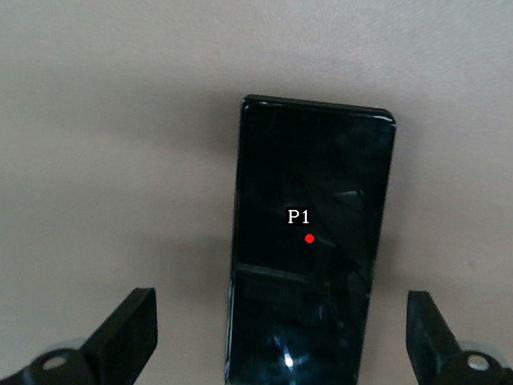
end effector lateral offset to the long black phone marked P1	0.4 inches to the right
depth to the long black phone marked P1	7.9 inches
